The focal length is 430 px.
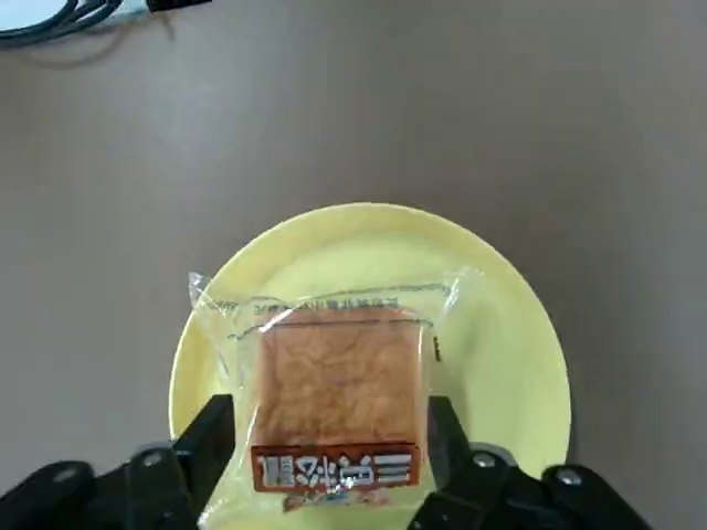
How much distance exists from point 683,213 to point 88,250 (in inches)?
12.73

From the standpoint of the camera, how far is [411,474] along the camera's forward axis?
0.16m

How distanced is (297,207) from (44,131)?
0.522ft

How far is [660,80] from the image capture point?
236 mm

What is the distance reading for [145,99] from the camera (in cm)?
25.0

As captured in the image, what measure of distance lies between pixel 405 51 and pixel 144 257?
18.9 cm

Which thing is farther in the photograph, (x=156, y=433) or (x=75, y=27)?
(x=75, y=27)

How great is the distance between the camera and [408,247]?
22.1 centimetres

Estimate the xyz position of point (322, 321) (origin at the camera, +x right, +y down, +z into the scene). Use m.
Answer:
(-0.013, 0.019, 0.165)

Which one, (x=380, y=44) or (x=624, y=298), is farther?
(x=380, y=44)

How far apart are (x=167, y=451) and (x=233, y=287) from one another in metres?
0.12

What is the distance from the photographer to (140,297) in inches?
9.15

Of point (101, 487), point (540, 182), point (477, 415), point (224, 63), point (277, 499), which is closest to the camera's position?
point (101, 487)

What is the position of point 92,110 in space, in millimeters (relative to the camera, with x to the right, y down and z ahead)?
(-155, -95, 251)

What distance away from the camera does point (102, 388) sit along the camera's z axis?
8.90 inches

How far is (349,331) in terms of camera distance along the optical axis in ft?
0.54

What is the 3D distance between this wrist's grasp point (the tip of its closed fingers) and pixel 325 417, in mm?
6

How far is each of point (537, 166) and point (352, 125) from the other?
104 millimetres

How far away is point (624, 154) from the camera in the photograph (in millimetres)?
231

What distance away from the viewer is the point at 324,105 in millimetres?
244

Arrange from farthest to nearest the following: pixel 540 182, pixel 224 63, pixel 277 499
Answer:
pixel 224 63 > pixel 540 182 > pixel 277 499

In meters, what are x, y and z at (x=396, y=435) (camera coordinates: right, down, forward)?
(0.015, 0.061, 0.158)

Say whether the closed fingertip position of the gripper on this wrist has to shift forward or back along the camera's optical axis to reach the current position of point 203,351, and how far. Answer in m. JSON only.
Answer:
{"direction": "forward", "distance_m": 0.058}

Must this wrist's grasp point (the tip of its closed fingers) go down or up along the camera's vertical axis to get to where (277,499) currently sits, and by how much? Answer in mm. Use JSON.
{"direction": "down", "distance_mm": 40}

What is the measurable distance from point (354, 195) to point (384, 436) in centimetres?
12.9

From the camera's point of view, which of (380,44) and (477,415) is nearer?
(477,415)

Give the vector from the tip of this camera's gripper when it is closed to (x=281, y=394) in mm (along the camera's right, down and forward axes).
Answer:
(-20, -4, 5)
